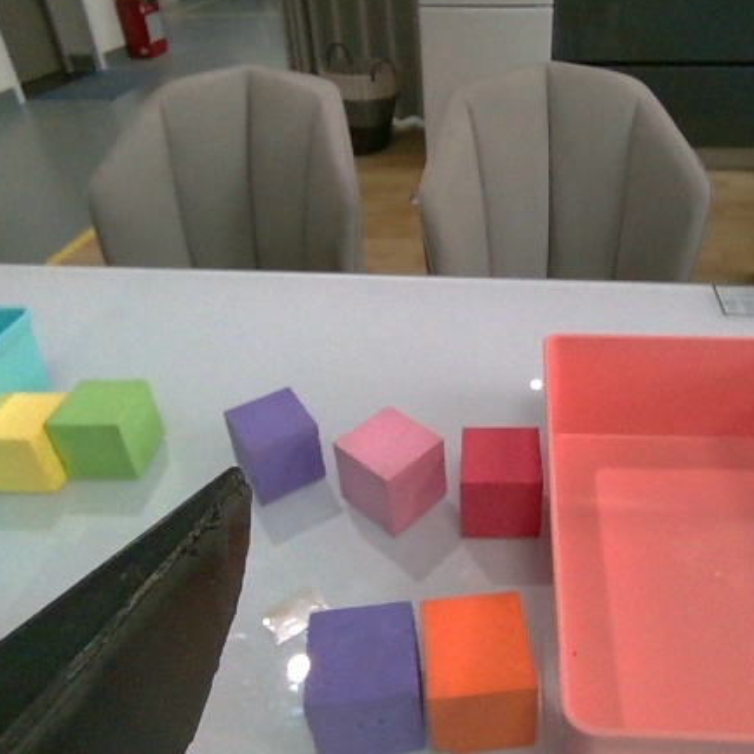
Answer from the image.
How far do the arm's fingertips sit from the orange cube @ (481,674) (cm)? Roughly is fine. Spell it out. thirty-two centimetres
